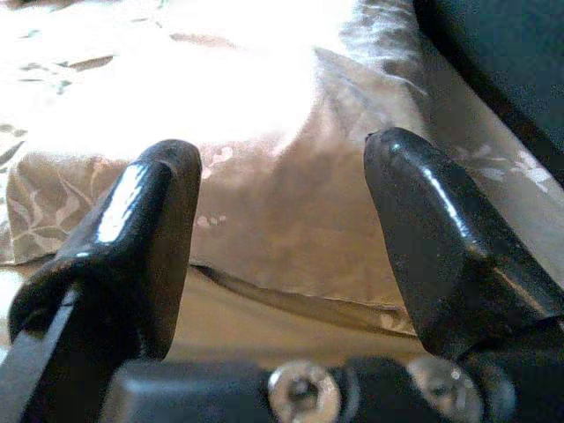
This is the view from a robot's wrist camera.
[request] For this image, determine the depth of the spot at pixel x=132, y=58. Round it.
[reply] 0.38 metres
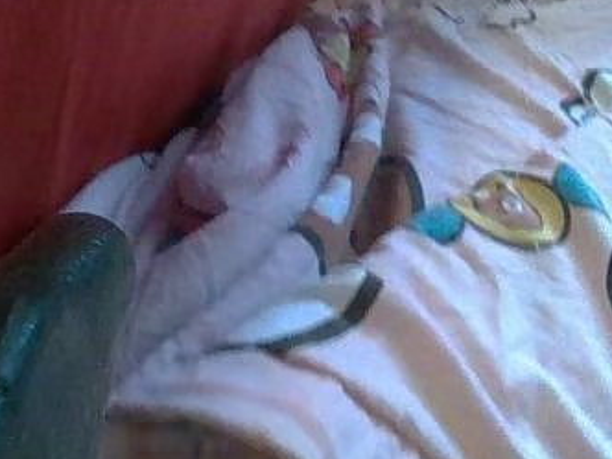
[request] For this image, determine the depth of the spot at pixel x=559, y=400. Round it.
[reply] 0.37 metres
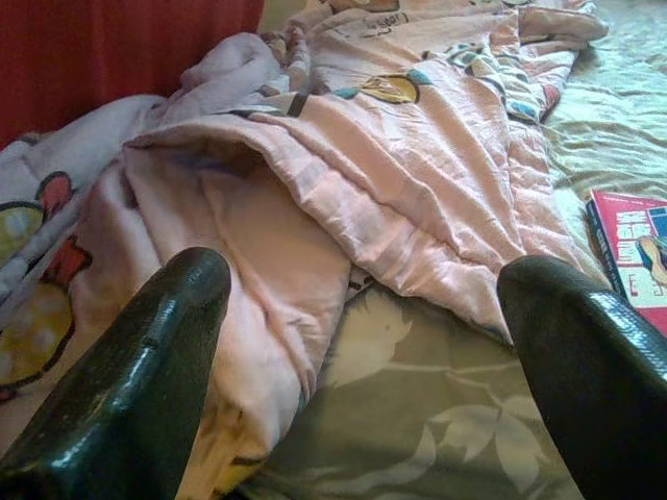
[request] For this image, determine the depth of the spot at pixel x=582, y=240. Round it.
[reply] 0.36 metres
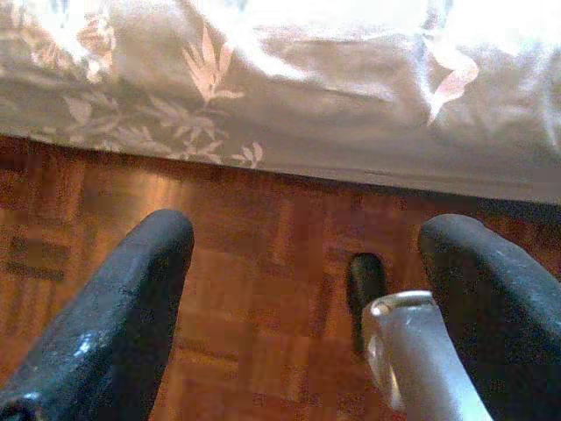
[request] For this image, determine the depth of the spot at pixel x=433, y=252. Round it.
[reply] 0.10 metres
